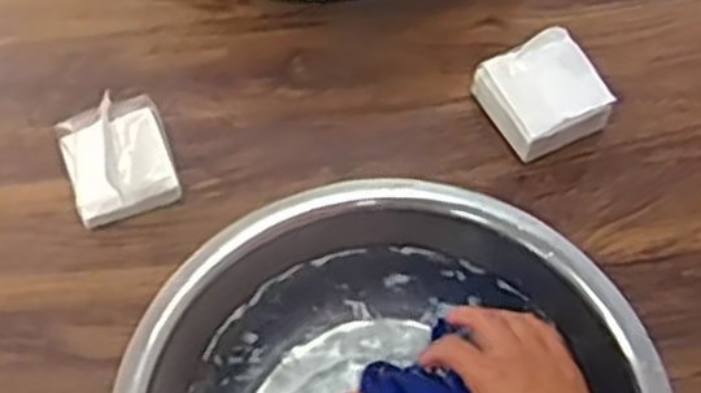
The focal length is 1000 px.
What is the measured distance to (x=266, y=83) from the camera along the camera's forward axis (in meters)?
0.936

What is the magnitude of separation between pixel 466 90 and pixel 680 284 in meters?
0.256

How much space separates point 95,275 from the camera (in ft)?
2.773

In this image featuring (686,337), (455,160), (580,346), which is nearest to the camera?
(580,346)

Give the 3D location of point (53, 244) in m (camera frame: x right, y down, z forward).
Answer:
(-0.257, 0.041, 0.858)

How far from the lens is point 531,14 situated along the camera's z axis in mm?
962

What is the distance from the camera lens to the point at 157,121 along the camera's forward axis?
2.905 feet

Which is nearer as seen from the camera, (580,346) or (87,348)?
(580,346)

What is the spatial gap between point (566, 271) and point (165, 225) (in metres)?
0.343

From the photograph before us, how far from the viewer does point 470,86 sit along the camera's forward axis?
0.926 metres

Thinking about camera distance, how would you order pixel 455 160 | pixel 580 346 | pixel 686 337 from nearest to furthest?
pixel 580 346
pixel 686 337
pixel 455 160

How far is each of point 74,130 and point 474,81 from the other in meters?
0.359

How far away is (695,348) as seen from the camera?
80.4 cm

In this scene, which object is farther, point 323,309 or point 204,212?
point 204,212

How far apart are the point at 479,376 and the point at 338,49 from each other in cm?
41.5

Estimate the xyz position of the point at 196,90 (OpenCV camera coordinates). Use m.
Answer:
(-0.145, -0.100, 0.934)

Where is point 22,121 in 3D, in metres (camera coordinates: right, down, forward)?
(-0.303, -0.070, 0.912)

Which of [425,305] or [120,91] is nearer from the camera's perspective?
[425,305]

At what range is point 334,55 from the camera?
95.0 centimetres

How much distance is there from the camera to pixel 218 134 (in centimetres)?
90.7

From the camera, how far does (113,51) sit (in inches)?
37.45

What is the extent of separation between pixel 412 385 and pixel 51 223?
350 mm

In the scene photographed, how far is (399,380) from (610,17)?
428 mm
